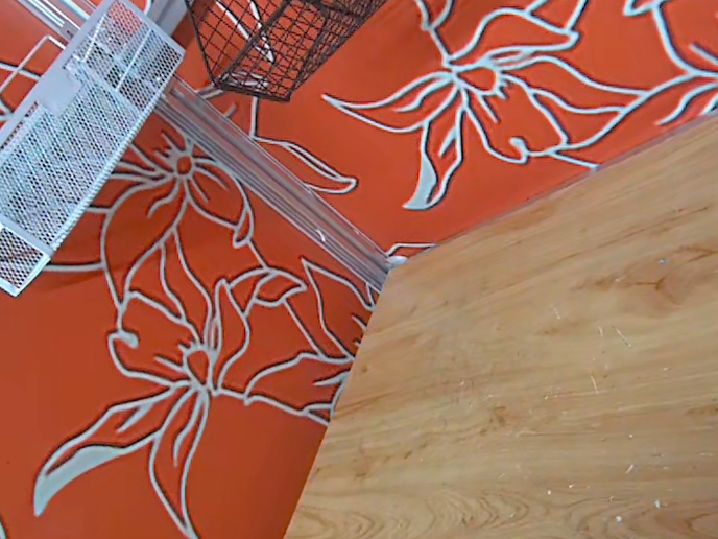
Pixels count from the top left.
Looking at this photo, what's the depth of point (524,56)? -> 0.653m
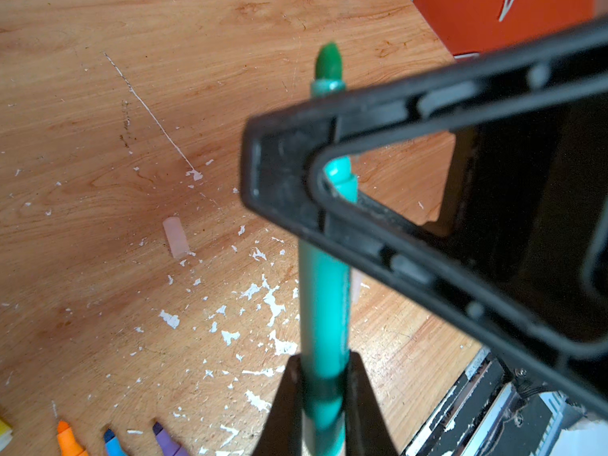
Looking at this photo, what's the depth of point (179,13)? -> 0.365m
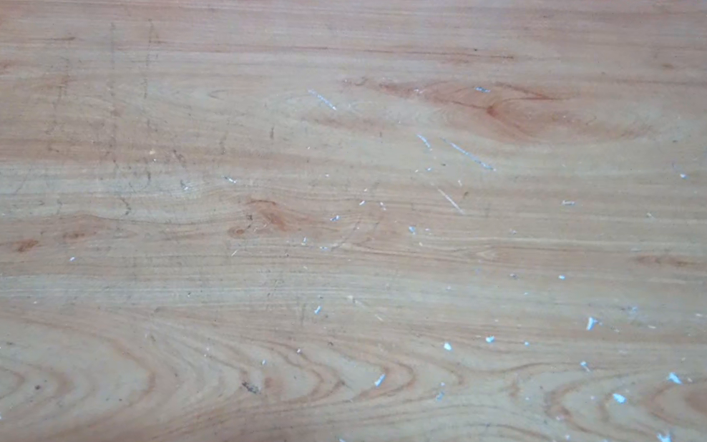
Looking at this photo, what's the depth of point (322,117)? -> 0.297m
